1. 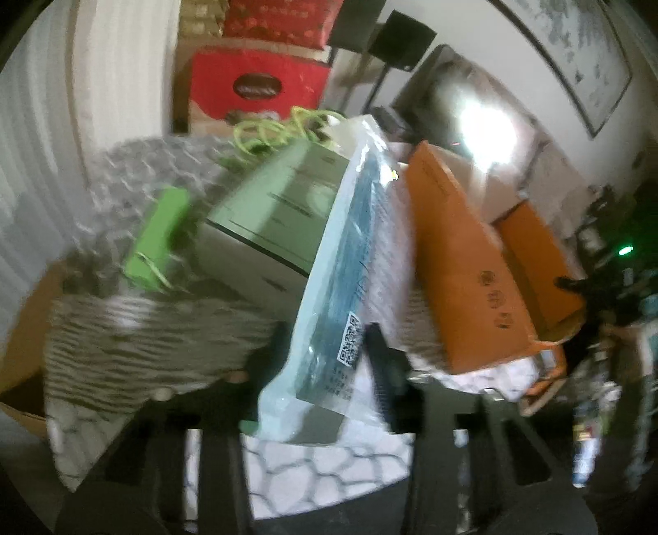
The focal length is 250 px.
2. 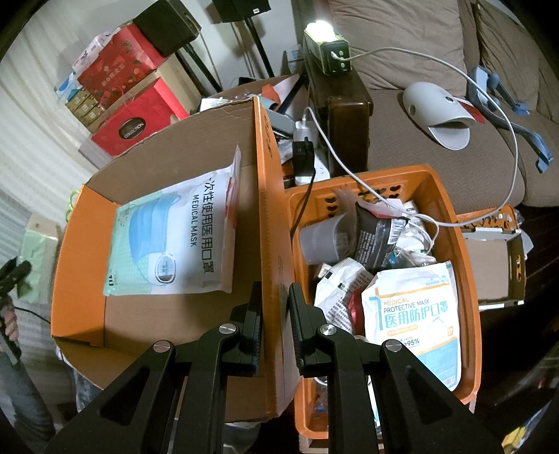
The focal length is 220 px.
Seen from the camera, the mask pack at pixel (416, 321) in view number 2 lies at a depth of 0.186 m.
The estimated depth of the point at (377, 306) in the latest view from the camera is 0.197 m.
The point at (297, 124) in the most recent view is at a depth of 0.421 m.
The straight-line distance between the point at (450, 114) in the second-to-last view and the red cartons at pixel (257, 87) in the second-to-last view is 0.757 m.
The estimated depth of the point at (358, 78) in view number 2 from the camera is 0.325 m.
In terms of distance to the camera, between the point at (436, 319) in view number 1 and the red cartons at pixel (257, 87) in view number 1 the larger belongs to the red cartons at pixel (257, 87) in view number 1.
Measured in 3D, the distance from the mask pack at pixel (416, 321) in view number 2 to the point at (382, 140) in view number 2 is 0.410 m.
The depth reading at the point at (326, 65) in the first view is 0.481 m.
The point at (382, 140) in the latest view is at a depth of 0.429 m.
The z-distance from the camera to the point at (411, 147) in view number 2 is 0.404 m.
